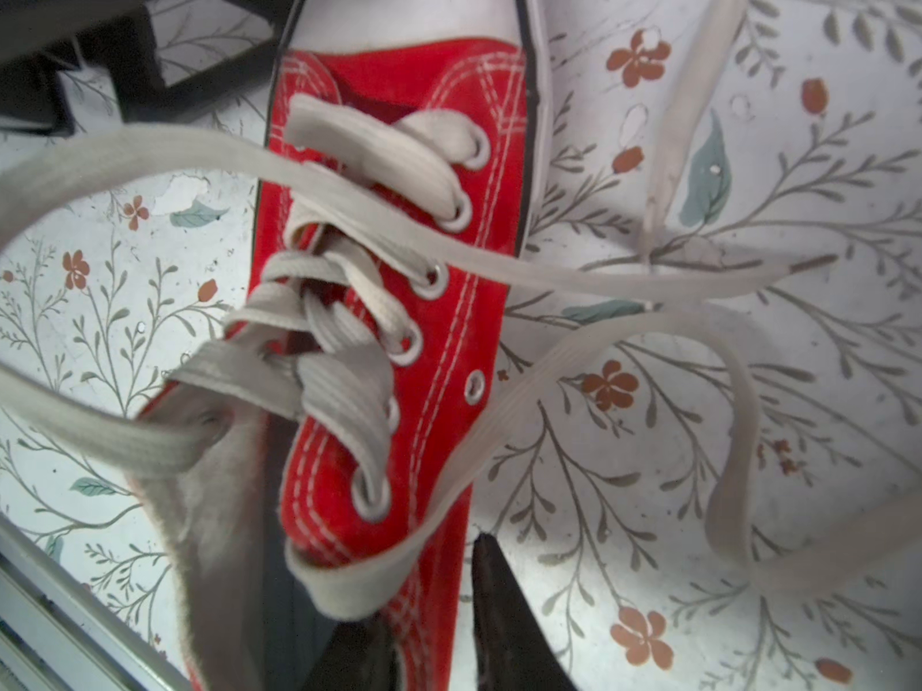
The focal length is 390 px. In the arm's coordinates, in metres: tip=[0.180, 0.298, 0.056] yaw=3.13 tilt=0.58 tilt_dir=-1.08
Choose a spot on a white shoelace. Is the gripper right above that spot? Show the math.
White shoelace: at (425, 150)
Going straight down, the gripper lands at: (440, 558)
Offset right in the picture ≈ 0.001 m
Offset up in the picture ≈ 0.088 m
Picture right, in the arm's axes = (cos(yaw), sin(yaw)) = (cos(3.13), sin(3.13)) = (-1.000, 0.012)
Picture up, in the arm's axes = (-sin(yaw), cos(yaw)) = (-0.012, -1.000)
Move = offset right * picture right + offset up * picture up = 0.001 * (-1.000, 0.012) + 0.088 * (-0.012, -1.000) = (-0.002, -0.088) m
Target = tip + move = (0.180, 0.298) + (-0.002, -0.088) = (0.178, 0.210) m
Distance to move = sqrt((-0.002)^2 + (-0.088)^2) = 0.088 m
Lined up (within 0.02 m)? 0.088 >= 0.02, so no
